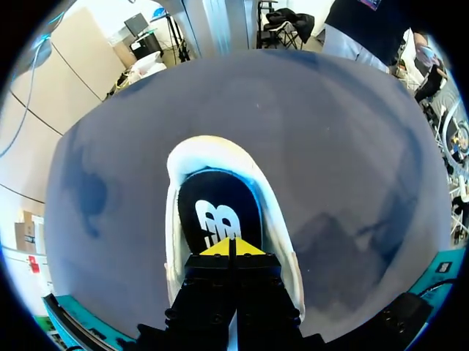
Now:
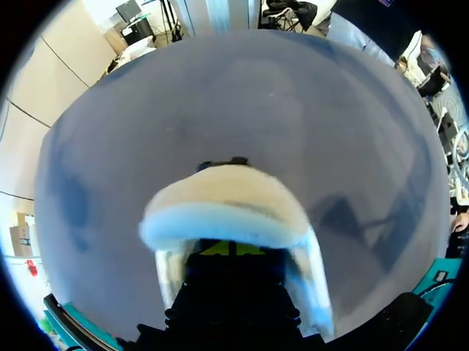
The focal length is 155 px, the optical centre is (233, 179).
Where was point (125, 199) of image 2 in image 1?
[136, 190]
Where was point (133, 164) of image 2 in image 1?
[144, 163]
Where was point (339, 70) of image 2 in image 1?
[320, 81]
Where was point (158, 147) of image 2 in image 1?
[166, 150]
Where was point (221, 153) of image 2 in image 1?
hidden
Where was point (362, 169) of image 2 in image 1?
[336, 163]
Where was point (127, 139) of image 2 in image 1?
[140, 143]
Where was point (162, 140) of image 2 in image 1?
[169, 144]
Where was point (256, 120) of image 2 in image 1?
[242, 128]
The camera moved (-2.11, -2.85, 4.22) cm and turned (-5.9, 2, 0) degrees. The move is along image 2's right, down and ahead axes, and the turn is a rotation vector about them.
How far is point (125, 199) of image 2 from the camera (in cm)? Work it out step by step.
Match in image 1: (136, 190)
Lens distortion: too large to triangulate
Depth by eye ≈ 15.9 cm
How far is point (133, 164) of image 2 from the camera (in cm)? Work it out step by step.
Match in image 1: (144, 163)
Lens distortion: too large to triangulate
Depth by eye ≈ 16.7 cm
